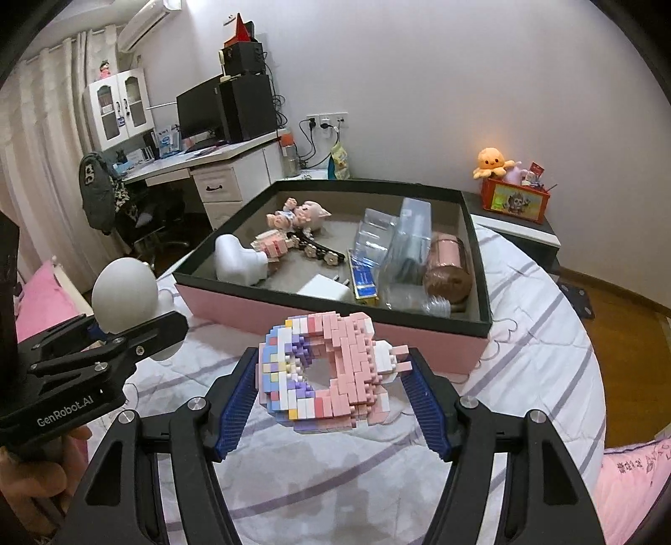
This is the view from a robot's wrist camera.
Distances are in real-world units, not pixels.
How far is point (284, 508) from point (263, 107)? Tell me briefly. Somewhere around 153.5 centimeters.
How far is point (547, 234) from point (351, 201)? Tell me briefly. Somewhere around 105.6 centimeters.
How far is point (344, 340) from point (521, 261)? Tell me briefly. Somewhere around 28.4 centimeters.
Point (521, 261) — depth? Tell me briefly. Estimated at 25.7 centimeters.
